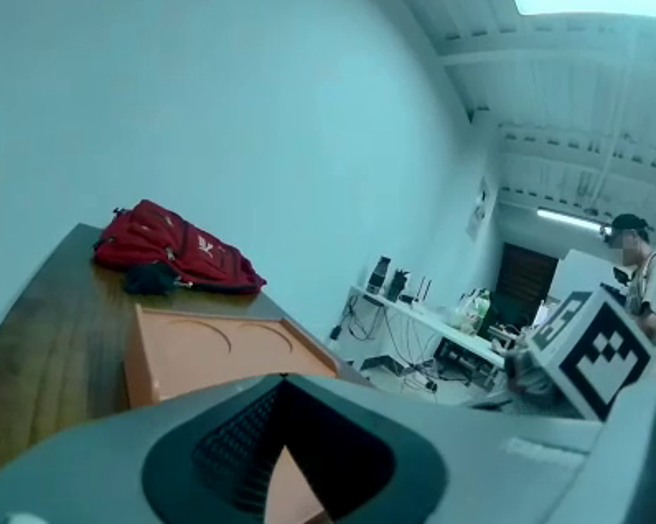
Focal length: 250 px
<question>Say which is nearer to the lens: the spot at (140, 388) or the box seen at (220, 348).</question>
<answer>The nearer to the camera, of the spot at (140, 388) and the box seen at (220, 348), is the spot at (140, 388).</answer>
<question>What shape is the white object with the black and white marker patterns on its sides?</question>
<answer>It is shaped like a cube.</answer>
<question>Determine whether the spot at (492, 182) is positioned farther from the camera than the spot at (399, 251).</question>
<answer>yes</answer>
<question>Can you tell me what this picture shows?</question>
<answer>It shows a workshop-like room with a red bag and an orange-pink tray on a wooden table, a cluttered white desk along the wall, and a person in a dark cap at the right, with part of the gripper in the foreground.</answer>
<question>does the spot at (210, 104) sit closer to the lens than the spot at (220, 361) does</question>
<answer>no</answer>
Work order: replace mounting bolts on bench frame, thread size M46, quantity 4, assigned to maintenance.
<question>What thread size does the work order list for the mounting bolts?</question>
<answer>The work order lists thread size M46.</answer>
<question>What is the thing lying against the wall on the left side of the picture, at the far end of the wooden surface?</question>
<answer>It is a red bag that looks like a backpack.</answer>
